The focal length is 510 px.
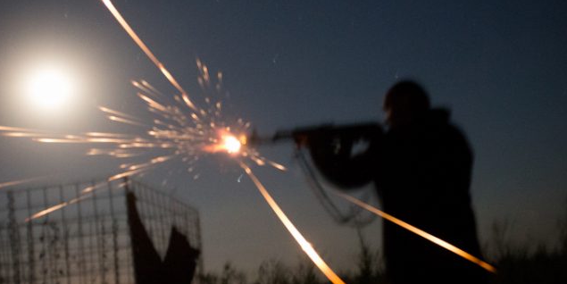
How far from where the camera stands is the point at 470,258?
2964mm

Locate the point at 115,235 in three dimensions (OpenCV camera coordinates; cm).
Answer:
(-220, 122, 660)

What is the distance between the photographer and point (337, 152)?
3.76 meters

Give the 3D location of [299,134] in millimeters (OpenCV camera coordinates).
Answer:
(134, -63, 4239)

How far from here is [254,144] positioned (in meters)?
4.66

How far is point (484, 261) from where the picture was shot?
299 centimetres

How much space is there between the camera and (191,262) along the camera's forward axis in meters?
4.73

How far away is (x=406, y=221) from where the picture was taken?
3082 millimetres

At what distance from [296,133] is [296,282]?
257cm

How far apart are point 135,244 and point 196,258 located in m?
0.61

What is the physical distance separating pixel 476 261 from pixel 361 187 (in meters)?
0.84

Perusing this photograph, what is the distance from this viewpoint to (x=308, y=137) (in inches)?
162

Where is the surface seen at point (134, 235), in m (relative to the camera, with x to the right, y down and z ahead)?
(-1.38, 0.86, 4.65)

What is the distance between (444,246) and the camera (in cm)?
300

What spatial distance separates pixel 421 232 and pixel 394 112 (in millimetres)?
811

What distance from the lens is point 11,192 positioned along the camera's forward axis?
674 cm
